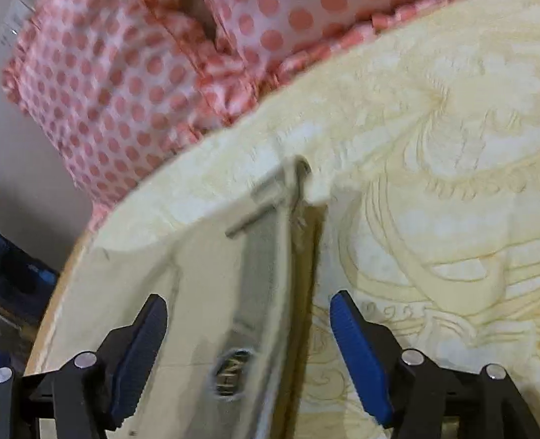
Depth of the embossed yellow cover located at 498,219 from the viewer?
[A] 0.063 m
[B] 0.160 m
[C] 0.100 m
C
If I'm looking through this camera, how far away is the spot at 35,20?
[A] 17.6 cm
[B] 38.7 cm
B
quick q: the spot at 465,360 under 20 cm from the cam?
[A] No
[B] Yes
B
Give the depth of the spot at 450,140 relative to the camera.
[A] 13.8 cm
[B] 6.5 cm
A
